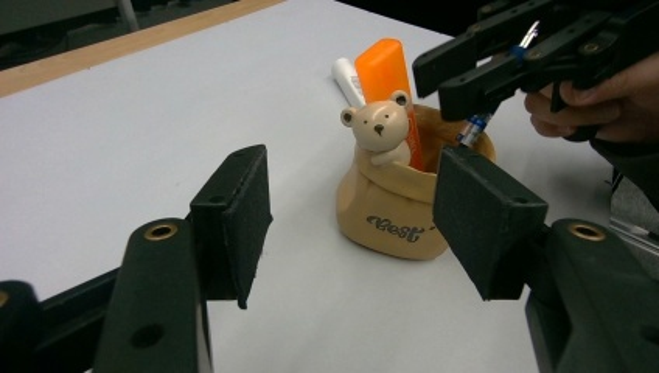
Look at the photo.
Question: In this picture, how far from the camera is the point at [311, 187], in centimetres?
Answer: 26.5

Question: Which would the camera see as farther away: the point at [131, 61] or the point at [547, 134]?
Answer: point at [131, 61]

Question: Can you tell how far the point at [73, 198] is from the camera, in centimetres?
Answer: 23.7

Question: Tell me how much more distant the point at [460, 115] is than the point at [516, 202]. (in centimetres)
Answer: 10.3

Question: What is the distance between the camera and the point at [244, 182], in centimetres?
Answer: 8.7

